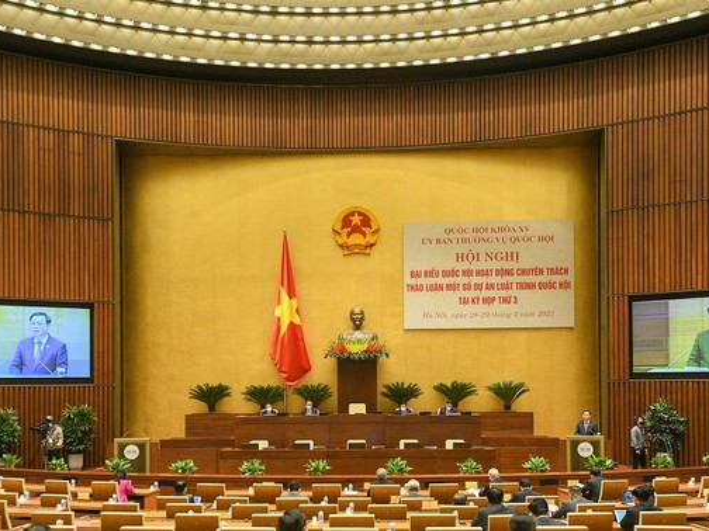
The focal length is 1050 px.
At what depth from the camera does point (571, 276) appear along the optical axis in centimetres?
2083

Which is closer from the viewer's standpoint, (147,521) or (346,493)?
(147,521)

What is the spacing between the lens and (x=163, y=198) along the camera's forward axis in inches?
861

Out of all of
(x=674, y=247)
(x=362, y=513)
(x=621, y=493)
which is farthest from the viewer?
(x=674, y=247)

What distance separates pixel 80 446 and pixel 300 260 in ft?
19.2

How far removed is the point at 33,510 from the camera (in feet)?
38.7

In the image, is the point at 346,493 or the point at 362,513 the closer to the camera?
the point at 362,513

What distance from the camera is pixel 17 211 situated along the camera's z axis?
19.3m

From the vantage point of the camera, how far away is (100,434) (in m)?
19.8

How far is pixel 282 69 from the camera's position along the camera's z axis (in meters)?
20.7

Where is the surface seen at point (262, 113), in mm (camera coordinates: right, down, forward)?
(-1885, -3123, 21418)

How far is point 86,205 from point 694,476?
39.4 ft

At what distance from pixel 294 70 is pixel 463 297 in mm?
5653

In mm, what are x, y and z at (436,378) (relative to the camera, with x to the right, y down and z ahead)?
(1667, 2293, 21151)

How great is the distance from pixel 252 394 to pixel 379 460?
451 cm

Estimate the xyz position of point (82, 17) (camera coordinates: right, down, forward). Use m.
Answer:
(-4.95, -4.51, 19.07)

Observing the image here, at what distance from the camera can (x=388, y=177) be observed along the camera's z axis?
2165 centimetres

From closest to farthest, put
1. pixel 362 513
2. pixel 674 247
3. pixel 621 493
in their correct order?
pixel 362 513
pixel 621 493
pixel 674 247

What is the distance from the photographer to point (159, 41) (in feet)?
65.8

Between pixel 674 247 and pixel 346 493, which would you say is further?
pixel 674 247

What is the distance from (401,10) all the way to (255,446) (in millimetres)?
8787

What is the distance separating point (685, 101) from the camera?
734 inches

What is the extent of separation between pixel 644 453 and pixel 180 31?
11.5 m
